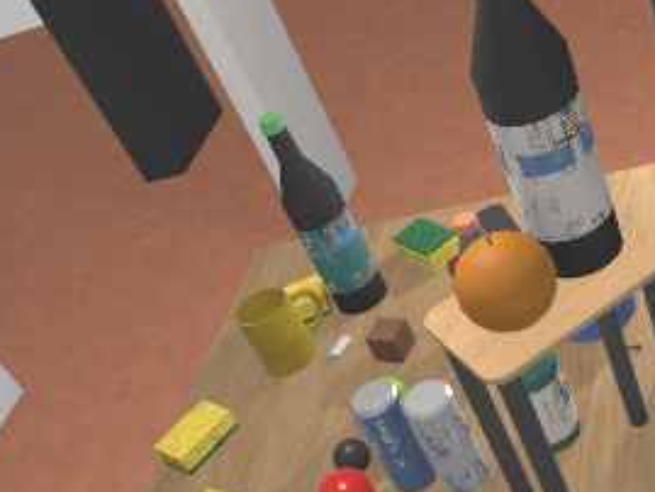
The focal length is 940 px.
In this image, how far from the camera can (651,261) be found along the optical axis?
0.744m

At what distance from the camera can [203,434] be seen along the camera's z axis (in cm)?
121.1

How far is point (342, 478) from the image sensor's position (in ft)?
3.296

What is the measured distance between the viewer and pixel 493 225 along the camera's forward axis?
1358 millimetres

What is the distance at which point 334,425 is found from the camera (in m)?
1.168

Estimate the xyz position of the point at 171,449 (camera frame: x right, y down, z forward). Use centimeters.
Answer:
(-19.2, 25.5, 121.2)

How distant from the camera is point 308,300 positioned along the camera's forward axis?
1.350m

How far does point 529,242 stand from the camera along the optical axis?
0.719 metres

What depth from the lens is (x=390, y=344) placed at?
119.4 cm

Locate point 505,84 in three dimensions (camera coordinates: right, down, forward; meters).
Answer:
(0.128, -0.117, 0.678)

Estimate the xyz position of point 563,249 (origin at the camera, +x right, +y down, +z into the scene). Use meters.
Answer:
(0.192, 0.003, 0.753)

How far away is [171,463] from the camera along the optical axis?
1.229 m
